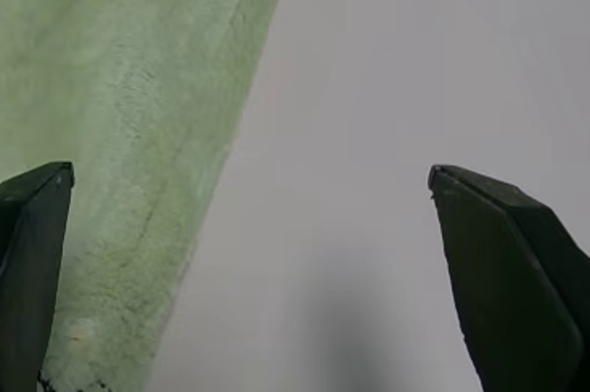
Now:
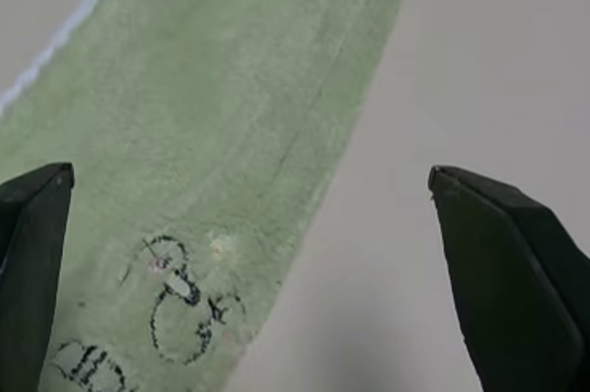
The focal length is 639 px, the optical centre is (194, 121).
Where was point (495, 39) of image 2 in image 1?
[397, 37]
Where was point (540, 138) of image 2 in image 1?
[440, 150]
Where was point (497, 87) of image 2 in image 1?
[397, 93]
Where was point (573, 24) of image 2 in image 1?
[475, 18]
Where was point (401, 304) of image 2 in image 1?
[294, 349]
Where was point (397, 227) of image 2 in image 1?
[292, 260]
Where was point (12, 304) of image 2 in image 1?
on the gripper
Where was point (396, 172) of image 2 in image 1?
[292, 197]
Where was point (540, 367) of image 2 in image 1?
on the gripper
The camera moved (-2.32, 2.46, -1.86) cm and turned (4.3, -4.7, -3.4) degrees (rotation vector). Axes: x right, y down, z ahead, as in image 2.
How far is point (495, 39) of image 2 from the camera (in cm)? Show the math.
Same point in image 1: (397, 37)
Lens distortion: small
With the camera's turn undone = (397, 37) rotated by (-4.3, 4.7, 3.4) degrees = (458, 98)
Shift in y = 98 - 39 = 59 px
Pixels from centre = 98 - 121 = -23 px
Depth = (focal length * move down - pixels from centre * move ahead) / shift = (639 * 2.46 - (-23) * (-1.86)) / 59 = (1571.94 - 42.78) / 59 = 1529.16 / 59 = 25.9 cm
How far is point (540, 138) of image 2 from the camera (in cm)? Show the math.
Same point in image 1: (440, 150)
Lens distortion: small
With the camera's turn undone = (440, 150) rotated by (-4.3, 4.7, 3.4) degrees = (501, 217)
Shift in y = 217 - 138 = 79 px
Pixels from centre = 217 - 121 = 96 px
Depth = (focal length * move down - pixels from centre * move ahead) / shift = (639 * 2.46 - 96 * (-1.86)) / 79 = (1571.94 - (-178.56)) / 79 = 1750.5 / 79 = 22.2 cm
